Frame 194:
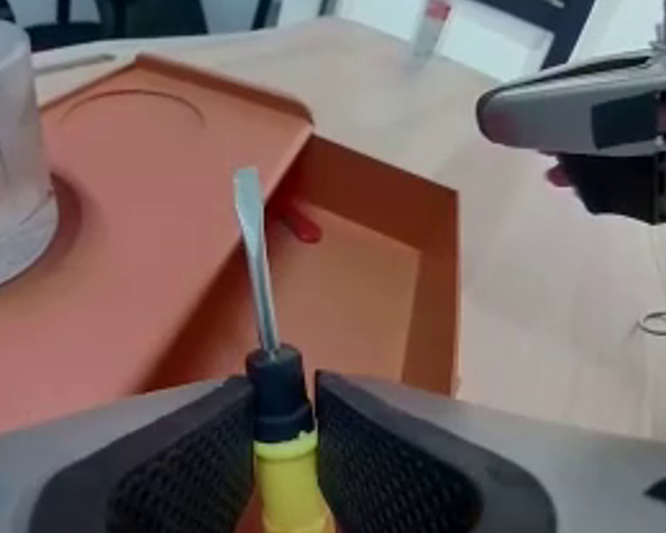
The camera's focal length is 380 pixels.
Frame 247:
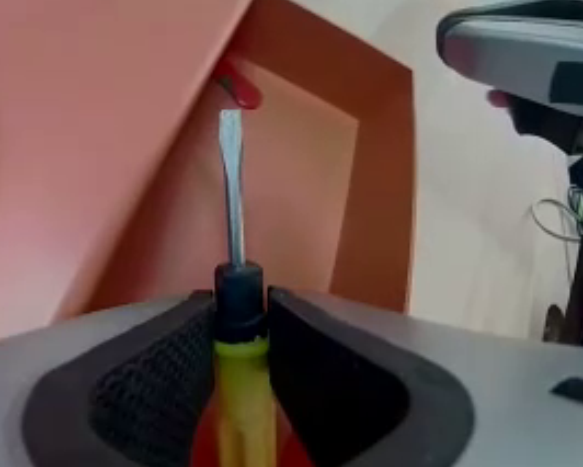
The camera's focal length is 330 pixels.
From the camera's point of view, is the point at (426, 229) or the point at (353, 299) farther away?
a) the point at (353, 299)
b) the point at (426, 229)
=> b) the point at (426, 229)
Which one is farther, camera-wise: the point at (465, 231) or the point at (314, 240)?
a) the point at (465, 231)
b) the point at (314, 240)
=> a) the point at (465, 231)
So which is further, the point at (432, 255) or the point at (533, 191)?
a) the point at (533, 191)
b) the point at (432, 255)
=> a) the point at (533, 191)
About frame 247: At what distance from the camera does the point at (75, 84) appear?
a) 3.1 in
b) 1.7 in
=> a) 3.1 in
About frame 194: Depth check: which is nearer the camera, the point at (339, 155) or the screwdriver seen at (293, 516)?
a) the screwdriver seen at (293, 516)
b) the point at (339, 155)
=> a) the screwdriver seen at (293, 516)
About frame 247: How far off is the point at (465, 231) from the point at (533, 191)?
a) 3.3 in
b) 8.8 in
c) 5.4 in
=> c) 5.4 in
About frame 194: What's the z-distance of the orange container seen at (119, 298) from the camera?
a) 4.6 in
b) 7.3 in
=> a) 4.6 in
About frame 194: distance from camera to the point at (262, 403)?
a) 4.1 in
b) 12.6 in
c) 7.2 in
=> a) 4.1 in
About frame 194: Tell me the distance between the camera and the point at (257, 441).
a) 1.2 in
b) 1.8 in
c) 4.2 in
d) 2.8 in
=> c) 4.2 in
